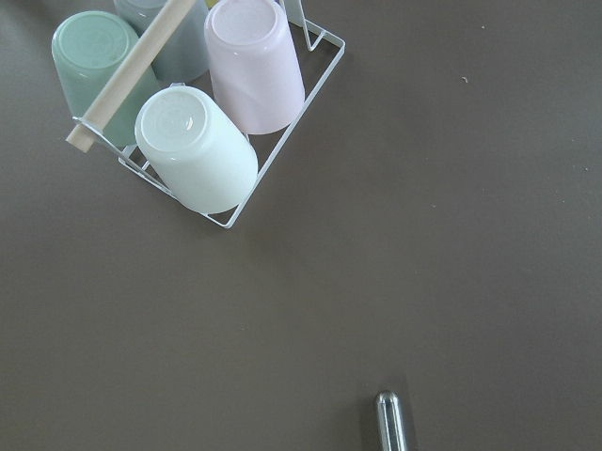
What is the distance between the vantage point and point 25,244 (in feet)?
1.430

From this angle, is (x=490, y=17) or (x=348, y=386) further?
(x=490, y=17)

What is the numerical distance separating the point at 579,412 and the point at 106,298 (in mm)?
453

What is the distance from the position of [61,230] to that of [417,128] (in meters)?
0.372

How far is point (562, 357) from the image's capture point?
1.320 ft

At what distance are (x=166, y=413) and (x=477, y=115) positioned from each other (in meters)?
0.419

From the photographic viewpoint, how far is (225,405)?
0.405m

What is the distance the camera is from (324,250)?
42.6cm

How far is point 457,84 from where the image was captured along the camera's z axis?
1.478ft

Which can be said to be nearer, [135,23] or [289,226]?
[135,23]

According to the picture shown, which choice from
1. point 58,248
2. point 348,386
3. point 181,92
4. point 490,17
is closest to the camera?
point 181,92

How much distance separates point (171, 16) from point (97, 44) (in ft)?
0.183

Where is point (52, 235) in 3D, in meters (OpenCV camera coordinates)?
(-0.249, 0.007, 0.437)

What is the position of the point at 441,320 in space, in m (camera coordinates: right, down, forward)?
(0.132, 0.087, 0.411)

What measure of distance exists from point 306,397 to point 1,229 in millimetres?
346

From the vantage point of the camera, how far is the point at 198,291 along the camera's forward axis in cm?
42.3

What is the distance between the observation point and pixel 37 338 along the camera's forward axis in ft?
1.378

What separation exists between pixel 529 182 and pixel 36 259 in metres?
0.493

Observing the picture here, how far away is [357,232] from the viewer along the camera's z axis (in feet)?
1.404

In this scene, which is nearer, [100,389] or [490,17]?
[100,389]

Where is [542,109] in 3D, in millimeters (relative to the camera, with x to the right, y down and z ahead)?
(244, -121, 443)

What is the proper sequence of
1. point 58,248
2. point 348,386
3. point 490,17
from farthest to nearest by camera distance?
point 490,17 > point 58,248 > point 348,386

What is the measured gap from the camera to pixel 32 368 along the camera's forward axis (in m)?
0.415
